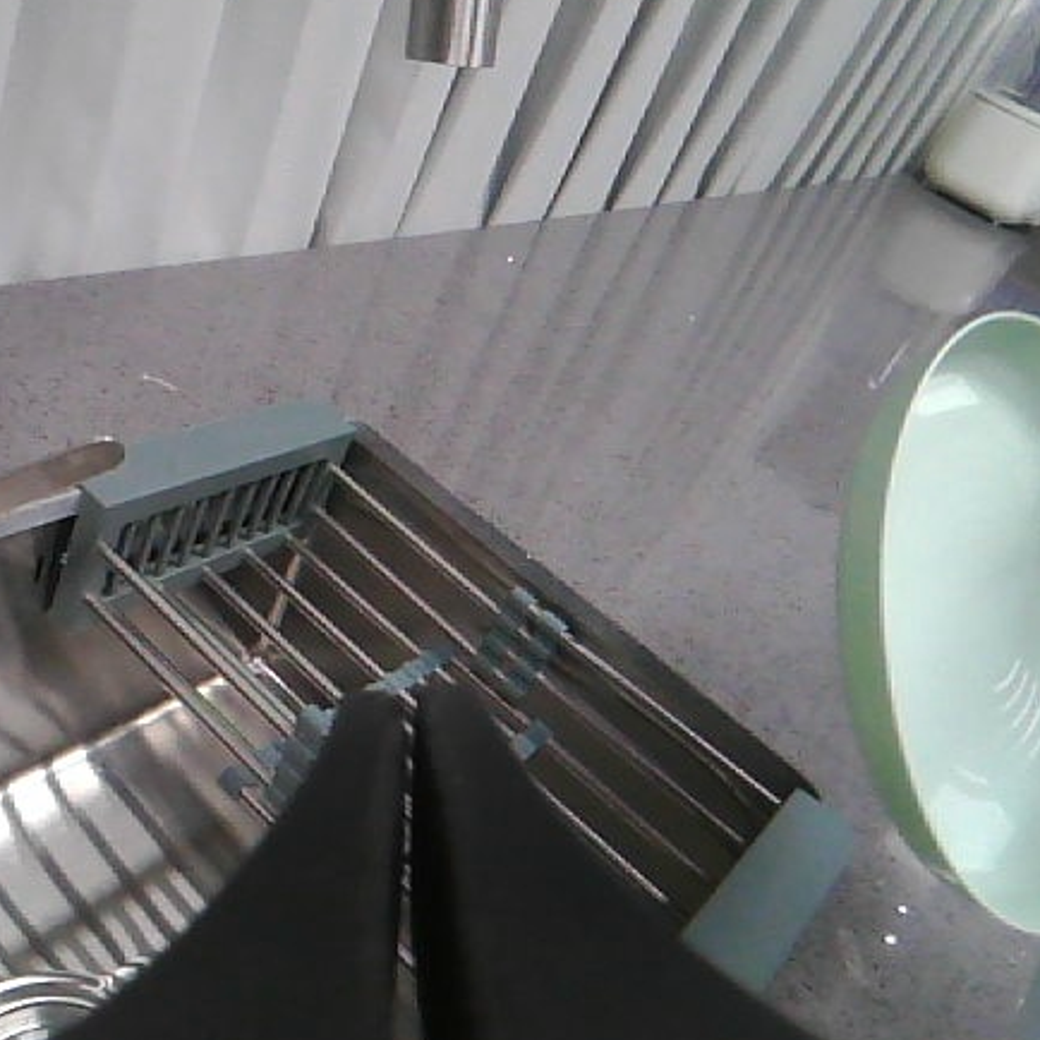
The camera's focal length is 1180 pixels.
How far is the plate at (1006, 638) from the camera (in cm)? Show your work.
Physical size: about 18.9 cm
Edges: (978, 319), (1033, 930)
Size in the image = sqrt((1033 - 978)^2 + (930 - 319)^2) = 613 px
Distance from the camera = focal length * physical size / size in the image = 1180 * 18.9 / 613 = 36.4 cm
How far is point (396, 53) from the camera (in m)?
0.831
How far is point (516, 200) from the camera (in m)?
1.088
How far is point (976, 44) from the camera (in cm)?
184.3
